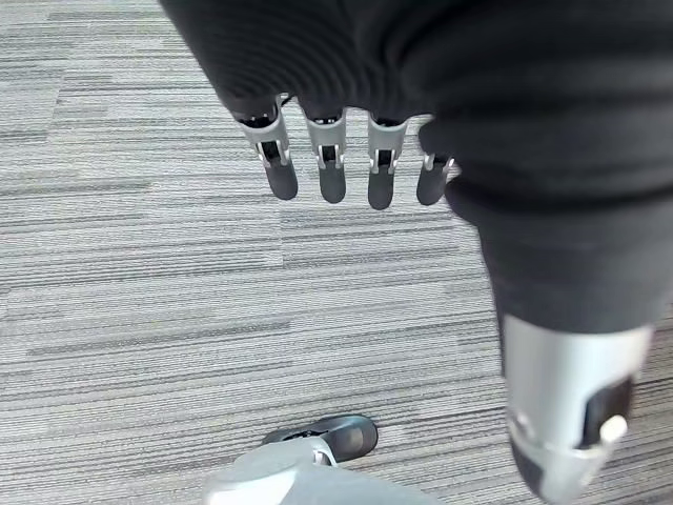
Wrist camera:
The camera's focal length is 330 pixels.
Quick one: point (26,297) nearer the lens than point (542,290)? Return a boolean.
False
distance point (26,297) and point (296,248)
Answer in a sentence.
Point (26,297) and point (296,248) sit about 409 mm from each other.
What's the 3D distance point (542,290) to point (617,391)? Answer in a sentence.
The vector from point (542,290) to point (617,391) has a length of 25 mm.
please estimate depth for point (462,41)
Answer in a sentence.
Point (462,41) has a depth from the camera of 49 mm.
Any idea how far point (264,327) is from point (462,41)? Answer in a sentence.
distance from point (264,327) to point (462,41) is roughly 510 mm
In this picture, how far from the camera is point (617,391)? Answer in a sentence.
Point (617,391) lies at roughly 62 mm from the camera.
